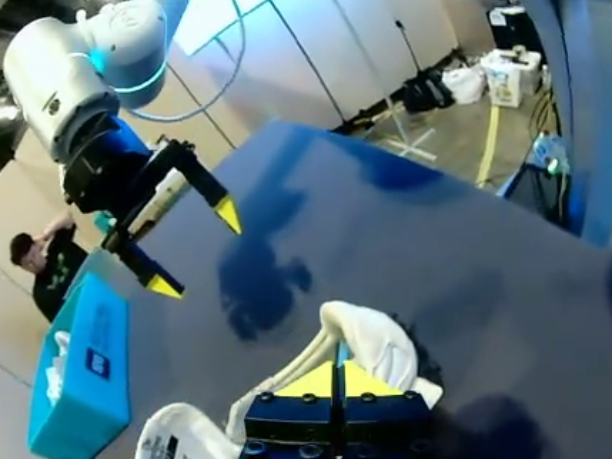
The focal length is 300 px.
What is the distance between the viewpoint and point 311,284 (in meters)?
0.38

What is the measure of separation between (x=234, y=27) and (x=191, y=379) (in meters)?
2.02

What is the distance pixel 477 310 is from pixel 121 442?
59.3 centimetres

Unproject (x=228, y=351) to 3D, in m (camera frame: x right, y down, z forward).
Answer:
(-0.107, 0.162, 0.376)

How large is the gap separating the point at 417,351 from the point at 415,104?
2.22m

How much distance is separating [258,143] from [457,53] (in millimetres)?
2600

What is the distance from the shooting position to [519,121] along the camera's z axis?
1.43 meters

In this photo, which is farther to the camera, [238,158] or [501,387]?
[238,158]

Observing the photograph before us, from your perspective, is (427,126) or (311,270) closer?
(311,270)

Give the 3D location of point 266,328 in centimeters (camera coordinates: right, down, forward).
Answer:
(-5.3, 12.5, 36.9)

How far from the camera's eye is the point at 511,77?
1412 mm

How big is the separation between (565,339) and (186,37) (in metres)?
1.93

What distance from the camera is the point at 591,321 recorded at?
0.16 m

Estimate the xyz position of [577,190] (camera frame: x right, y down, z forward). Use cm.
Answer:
(60.7, -10.3, 47.4)

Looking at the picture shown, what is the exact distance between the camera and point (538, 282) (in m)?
0.22

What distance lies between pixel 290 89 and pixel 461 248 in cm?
204.2

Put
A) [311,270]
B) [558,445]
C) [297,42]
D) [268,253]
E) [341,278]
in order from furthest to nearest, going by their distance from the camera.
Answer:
[297,42] → [268,253] → [311,270] → [341,278] → [558,445]

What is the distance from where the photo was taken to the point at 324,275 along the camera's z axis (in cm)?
37.7

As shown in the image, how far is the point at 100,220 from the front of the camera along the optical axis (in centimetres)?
155.6

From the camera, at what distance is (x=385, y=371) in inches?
6.05

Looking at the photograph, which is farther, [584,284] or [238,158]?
[238,158]

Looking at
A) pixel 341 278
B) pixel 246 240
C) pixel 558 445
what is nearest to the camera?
pixel 558 445

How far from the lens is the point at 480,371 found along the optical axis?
20.1 cm
